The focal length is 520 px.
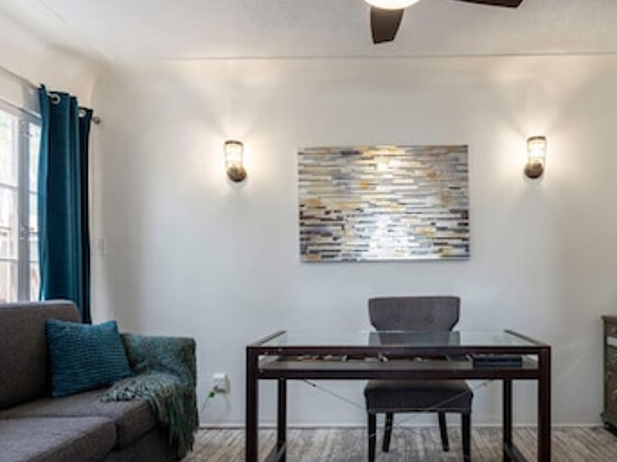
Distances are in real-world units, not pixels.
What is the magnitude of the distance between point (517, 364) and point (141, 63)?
3.33 meters

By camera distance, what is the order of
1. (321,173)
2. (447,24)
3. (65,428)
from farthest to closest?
(321,173) > (447,24) > (65,428)

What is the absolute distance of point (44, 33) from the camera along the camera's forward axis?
3.59 meters

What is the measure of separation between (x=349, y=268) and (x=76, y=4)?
2.21 meters

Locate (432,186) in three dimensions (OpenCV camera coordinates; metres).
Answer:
(0.88, -0.31, 3.60)

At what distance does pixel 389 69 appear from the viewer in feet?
12.4

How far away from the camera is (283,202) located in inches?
149

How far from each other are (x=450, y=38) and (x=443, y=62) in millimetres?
363

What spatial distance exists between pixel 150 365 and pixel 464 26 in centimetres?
270

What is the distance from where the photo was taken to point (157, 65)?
13.2ft

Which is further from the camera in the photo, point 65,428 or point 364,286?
point 364,286

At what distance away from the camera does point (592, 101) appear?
354 centimetres

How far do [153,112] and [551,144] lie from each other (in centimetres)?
284

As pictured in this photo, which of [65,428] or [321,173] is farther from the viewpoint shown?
[321,173]

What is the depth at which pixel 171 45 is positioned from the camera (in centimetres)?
370

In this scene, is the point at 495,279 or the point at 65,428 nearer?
the point at 65,428

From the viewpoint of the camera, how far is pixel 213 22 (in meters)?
3.31

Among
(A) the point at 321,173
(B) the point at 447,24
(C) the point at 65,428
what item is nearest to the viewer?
(C) the point at 65,428

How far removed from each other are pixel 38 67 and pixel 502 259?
10.8 feet

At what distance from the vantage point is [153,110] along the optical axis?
13.2 ft

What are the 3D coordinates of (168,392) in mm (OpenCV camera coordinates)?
(-708, 846, 2760)

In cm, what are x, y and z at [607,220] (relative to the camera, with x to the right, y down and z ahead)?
(210, -8, 345)

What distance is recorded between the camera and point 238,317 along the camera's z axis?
3.79 meters
